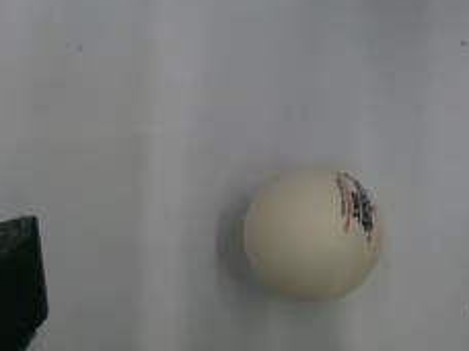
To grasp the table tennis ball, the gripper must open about thirty-eight millimetres.
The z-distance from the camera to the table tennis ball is one hundred eighteen millimetres.
